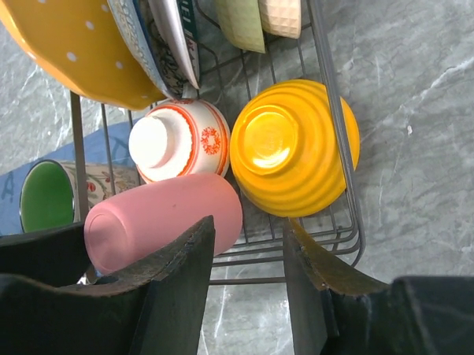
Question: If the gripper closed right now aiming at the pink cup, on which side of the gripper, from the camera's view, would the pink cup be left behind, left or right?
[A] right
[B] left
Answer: B

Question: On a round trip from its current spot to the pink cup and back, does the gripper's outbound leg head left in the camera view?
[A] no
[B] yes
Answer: B

